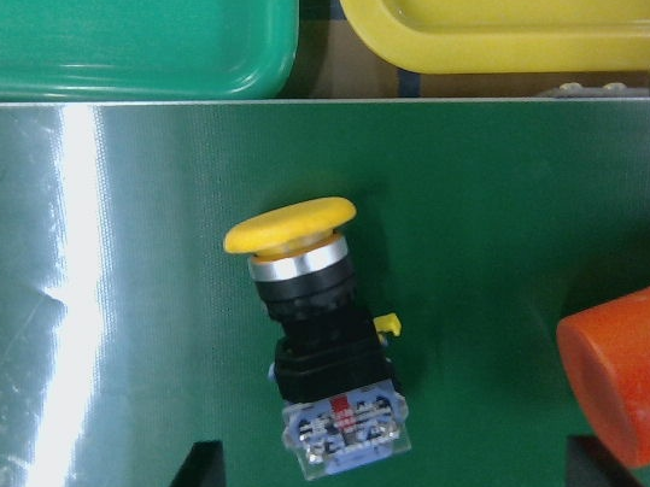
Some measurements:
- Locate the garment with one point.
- No garment visible
